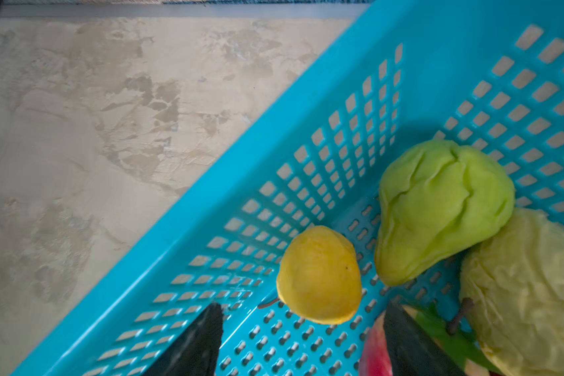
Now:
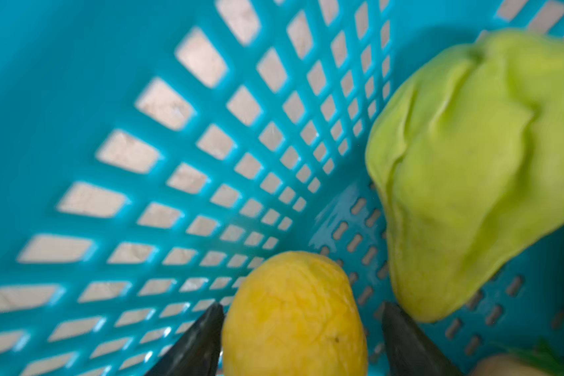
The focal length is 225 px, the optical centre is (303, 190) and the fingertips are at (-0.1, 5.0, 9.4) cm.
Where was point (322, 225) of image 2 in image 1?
[342, 220]
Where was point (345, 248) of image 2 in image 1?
[355, 237]
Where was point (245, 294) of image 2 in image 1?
[298, 240]
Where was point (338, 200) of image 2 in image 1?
[354, 205]
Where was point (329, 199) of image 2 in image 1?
[349, 205]
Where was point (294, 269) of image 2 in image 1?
[326, 232]
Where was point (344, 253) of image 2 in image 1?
[355, 240]
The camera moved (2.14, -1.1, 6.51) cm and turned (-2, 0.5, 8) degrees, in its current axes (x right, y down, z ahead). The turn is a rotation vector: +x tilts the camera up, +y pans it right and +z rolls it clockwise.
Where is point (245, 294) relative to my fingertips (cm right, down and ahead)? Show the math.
Match in image 1: (298, 240)
Lens distortion: small
Corrected for the turn = (298, 240) rotated by (2, -0.5, -8) degrees = (302, 232)
Disparity in y = 232 − 294 = -62 px
Pixels from centre = 232 − 190 = 42 px
Depth = (focal length × move down − pixels from centre × move ahead) ÷ disparity = (225 × (-1.1) − 42 × 6.51) ÷ (-62) = (-247.5 − 273.42) ÷ (-62) = -520.92 ÷ (-62) = 8.4 cm
Right of the camera ≈ -2.2 cm
Down from the camera ≈ 3.6 cm
From the fingertips = (right, down, depth) − fingertips = (-2.2, 3.6, 8.4) − (-0.1, 5.0, 9.4) = (-2.1, -1.4, -1.0) cm
Between the fingers? maybe
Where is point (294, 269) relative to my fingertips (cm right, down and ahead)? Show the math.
Match in image 1: (326, 232)
Lens distortion: small
Corrected for the turn = (326, 232) rotated by (2, -0.5, -8) degrees = (329, 220)
Disparity in y = 220 − 269 = -49 px
Pixels from centre = 220 − 190 = 30 px
Depth = (focal length × move down − pixels from centre × move ahead) ÷ disparity = (225 × (-1.1) − 30 × 6.51) ÷ (-49) = (-247.5 − 195.3) ÷ (-49) = -442.8 ÷ (-49) = 9.0 cm
Right of the camera ≈ -0.4 cm
Down from the camera ≈ 3.0 cm
From the fingertips = (right, down, depth) − fingertips = (-0.4, 3.0, 9.0) − (-0.1, 5.0, 9.4) = (-0.3, -2.0, -0.4) cm
Between the fingers? no
